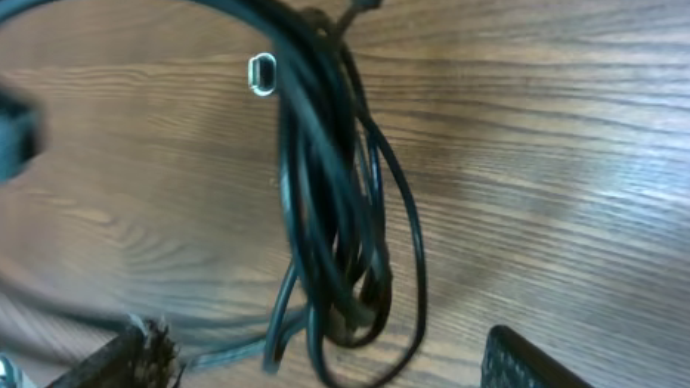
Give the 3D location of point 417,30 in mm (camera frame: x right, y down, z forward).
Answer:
(42, -97, 279)

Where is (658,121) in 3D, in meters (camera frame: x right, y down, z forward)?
(0.135, -0.031, 0.208)

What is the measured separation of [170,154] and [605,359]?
372 mm

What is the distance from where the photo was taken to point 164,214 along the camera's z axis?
44.6cm

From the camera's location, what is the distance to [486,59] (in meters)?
0.254

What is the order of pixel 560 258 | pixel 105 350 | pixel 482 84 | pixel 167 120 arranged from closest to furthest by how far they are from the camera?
1. pixel 105 350
2. pixel 560 258
3. pixel 482 84
4. pixel 167 120

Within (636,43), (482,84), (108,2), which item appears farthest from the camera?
(108,2)

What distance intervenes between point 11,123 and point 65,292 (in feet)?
1.878

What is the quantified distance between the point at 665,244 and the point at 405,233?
128 millimetres

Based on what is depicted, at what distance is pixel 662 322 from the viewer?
209 mm

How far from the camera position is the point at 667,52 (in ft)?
0.673

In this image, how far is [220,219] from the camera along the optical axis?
395 millimetres

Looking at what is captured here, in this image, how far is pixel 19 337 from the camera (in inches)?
27.14

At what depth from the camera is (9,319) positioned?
0.717m

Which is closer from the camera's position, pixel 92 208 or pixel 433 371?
pixel 433 371

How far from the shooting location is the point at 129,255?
48.8 cm

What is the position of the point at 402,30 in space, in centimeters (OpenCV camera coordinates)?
(3.5, -9.9, 28.5)

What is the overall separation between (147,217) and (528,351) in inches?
17.57

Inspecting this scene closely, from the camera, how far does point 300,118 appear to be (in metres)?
0.118

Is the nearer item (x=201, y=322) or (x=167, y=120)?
(x=201, y=322)

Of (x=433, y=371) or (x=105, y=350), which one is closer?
(x=105, y=350)

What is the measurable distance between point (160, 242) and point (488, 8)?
0.352 metres

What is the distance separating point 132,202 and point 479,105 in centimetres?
37.4
